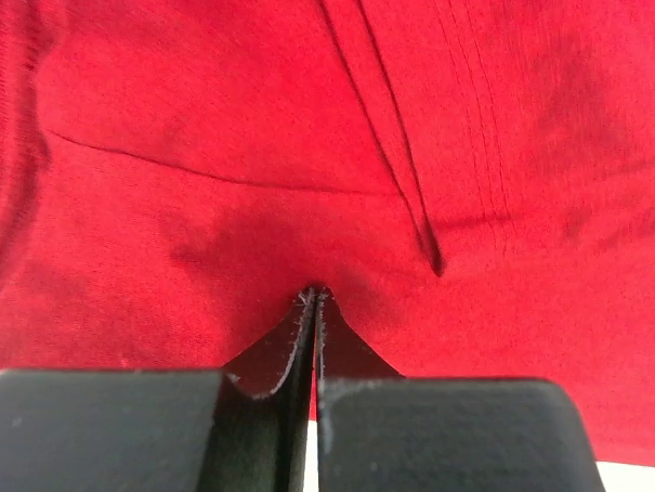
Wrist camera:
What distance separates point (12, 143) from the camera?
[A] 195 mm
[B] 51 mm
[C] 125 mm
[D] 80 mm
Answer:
C
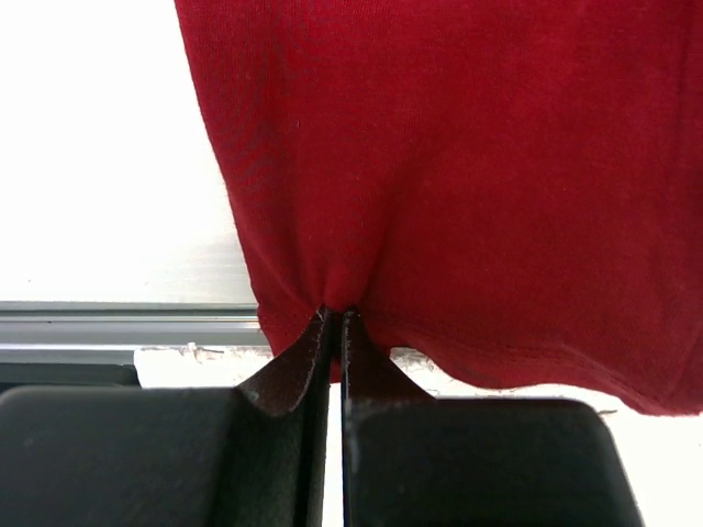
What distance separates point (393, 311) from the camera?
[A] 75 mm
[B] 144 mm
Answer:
B
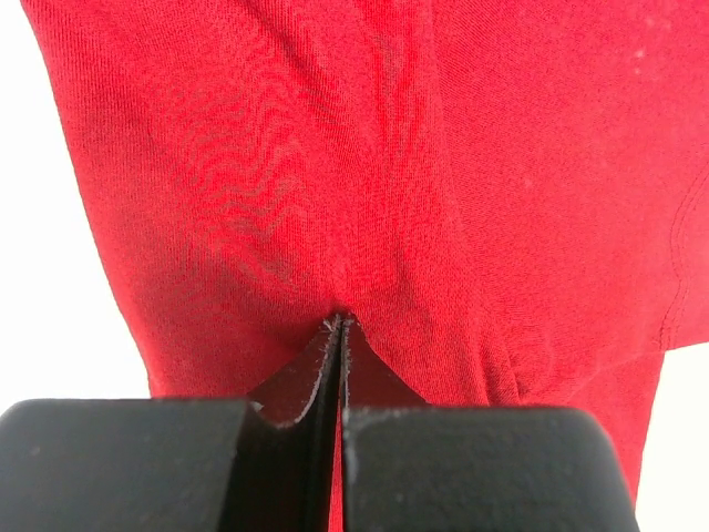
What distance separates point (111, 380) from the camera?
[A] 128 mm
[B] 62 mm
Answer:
A
